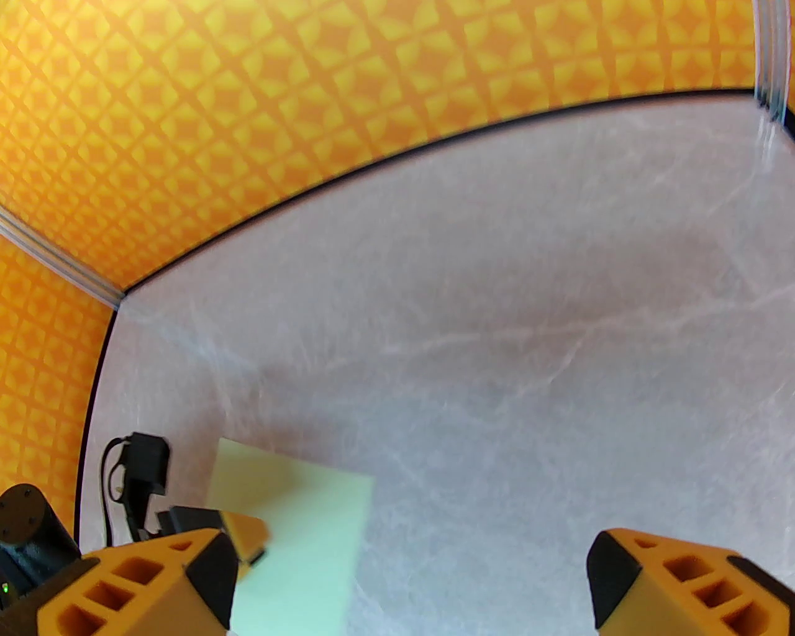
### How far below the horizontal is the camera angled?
roughly 51°

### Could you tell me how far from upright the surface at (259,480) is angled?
roughly 90°

